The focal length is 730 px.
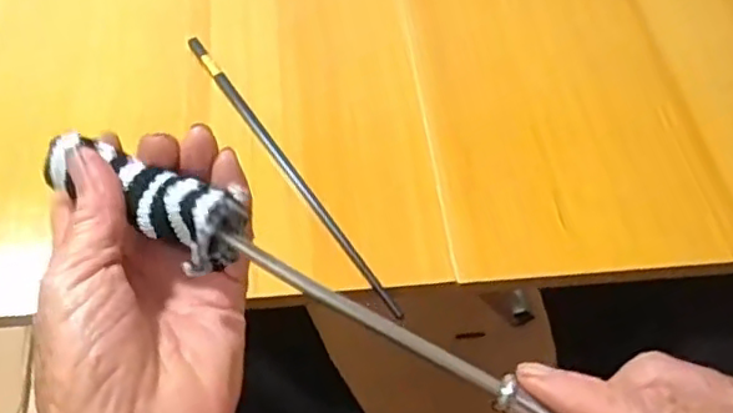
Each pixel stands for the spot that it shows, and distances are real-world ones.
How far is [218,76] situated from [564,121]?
0.218 meters

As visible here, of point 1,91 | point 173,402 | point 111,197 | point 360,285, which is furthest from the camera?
point 1,91

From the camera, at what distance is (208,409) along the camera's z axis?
0.803 ft

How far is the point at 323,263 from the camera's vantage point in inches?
15.76

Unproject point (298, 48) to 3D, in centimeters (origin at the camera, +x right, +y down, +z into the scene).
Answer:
(-4.6, -10.6, 48.4)

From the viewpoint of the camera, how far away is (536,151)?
0.443m

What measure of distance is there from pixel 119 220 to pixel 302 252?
0.151 meters

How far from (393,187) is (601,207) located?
11.6 cm

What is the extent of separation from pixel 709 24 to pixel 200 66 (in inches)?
13.20

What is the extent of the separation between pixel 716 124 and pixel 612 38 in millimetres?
85

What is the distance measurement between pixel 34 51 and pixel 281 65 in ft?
0.550

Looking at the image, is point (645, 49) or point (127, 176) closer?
point (127, 176)

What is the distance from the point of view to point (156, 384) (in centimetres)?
24.0

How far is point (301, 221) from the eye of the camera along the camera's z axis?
412 mm

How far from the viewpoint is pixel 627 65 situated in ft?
1.572

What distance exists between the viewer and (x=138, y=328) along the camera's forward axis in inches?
9.69

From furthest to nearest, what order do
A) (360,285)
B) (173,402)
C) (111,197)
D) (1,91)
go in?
(1,91)
(360,285)
(111,197)
(173,402)

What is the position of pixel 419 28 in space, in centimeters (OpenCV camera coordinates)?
(3.5, -12.1, 49.5)

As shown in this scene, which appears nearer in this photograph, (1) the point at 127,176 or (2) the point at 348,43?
(1) the point at 127,176

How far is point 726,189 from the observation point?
16.95 inches

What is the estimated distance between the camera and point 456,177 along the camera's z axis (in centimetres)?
43.1

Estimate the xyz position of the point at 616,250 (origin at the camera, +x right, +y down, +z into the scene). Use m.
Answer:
(0.131, 0.023, 0.400)

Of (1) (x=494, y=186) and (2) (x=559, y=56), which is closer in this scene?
(1) (x=494, y=186)
